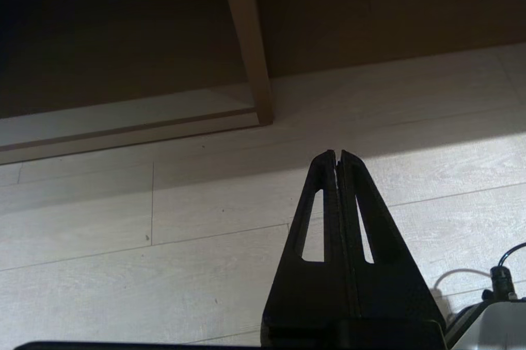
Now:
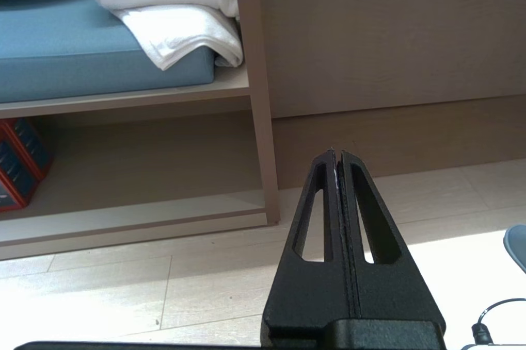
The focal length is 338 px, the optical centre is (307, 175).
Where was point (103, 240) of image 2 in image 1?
[72, 148]
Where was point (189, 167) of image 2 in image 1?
[159, 52]
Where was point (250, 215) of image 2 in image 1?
[238, 116]
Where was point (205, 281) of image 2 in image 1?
[193, 192]
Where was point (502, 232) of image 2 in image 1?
out of view
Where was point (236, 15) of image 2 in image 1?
out of view
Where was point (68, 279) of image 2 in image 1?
[44, 191]
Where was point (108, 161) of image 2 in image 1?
[57, 44]
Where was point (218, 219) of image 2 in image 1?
[201, 122]
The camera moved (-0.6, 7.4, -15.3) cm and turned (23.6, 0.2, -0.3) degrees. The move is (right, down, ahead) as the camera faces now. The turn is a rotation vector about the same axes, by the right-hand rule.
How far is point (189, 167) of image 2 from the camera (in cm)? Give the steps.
Same point in image 1: (159, 52)
Lens distortion: small
With the camera's turn undone = (159, 52) rotated by (-23.6, -0.2, 0.3) degrees = (167, 195)
Parallax in y = 195 - 167 = 28 px
Pixels from centre = 195 - 175 = 20 px
Depth = (focal length * move down - pixels from centre * move ahead) / parallax = (338 * 7.4 - 20 * (-15.3)) / 28 = (2501.2 - (-306)) / 28 = 2807.2 / 28 = 100.3 cm
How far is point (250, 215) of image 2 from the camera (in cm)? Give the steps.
Same point in image 1: (238, 116)
Lens distortion: small
With the camera's turn undone = (238, 116) rotated by (-23.6, -0.2, 0.3) degrees = (236, 257)
Parallax in y = 257 - 215 = 42 px
Pixels from centre = 257 - 175 = 82 px
Depth = (focal length * move down - pixels from centre * move ahead) / parallax = (338 * 7.4 - 82 * (-15.3)) / 42 = (2501.2 - (-1254.6)) / 42 = 3755.8 / 42 = 89.4 cm
